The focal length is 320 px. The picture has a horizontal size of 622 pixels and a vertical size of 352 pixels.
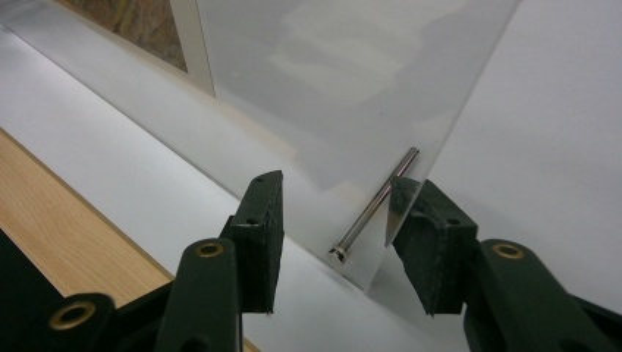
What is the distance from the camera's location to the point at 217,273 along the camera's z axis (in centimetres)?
6.0

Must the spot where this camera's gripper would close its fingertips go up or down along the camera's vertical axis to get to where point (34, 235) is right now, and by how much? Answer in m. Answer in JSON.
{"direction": "down", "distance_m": 0.026}

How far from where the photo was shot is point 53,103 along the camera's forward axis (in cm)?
20.3

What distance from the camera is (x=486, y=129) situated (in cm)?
15.7

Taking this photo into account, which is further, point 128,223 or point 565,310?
point 128,223

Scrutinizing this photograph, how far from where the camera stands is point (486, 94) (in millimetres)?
168

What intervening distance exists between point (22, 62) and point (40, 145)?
0.091 metres

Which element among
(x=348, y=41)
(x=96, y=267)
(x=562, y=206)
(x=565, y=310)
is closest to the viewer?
(x=565, y=310)

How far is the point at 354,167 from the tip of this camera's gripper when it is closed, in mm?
46

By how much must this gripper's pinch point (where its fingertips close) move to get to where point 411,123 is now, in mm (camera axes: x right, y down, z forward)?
(43, -33, 51)

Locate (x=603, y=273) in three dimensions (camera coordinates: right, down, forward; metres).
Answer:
(0.111, 0.037, 0.120)

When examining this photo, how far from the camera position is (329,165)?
0.158 meters

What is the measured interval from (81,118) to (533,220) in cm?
24.8

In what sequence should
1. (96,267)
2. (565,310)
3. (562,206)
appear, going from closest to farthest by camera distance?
(565,310) → (562,206) → (96,267)

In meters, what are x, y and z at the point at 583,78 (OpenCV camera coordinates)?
(0.145, -0.052, 0.168)

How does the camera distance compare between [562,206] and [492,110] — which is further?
[492,110]

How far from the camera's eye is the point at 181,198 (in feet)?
0.532

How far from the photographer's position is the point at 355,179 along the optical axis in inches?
6.02

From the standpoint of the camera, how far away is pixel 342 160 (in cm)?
15.8

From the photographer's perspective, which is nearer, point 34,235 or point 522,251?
point 522,251

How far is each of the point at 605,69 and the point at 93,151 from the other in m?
0.284

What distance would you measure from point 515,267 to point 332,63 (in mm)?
156

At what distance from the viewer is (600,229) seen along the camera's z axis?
128 mm

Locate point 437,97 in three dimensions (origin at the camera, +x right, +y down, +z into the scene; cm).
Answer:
(6.8, -4.2, 17.0)

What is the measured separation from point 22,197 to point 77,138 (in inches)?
1.84

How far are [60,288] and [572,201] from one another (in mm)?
242

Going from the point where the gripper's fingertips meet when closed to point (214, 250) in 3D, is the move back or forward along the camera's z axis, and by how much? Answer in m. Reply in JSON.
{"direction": "back", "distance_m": 0.044}
